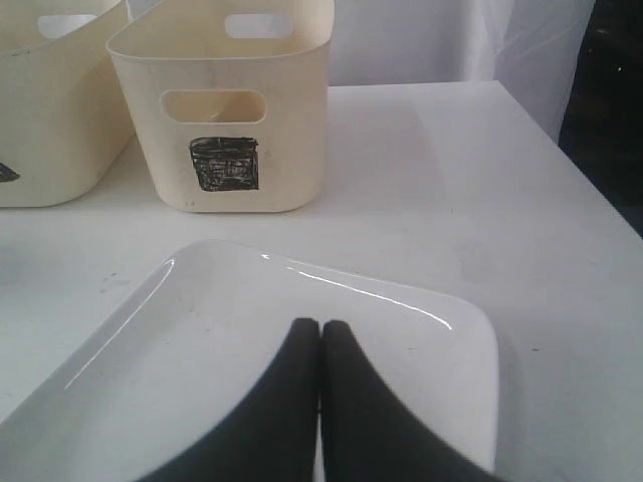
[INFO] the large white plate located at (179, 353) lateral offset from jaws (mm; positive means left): 91
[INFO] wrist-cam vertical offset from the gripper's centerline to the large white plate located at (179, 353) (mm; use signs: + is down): 126
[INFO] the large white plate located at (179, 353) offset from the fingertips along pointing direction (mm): 178
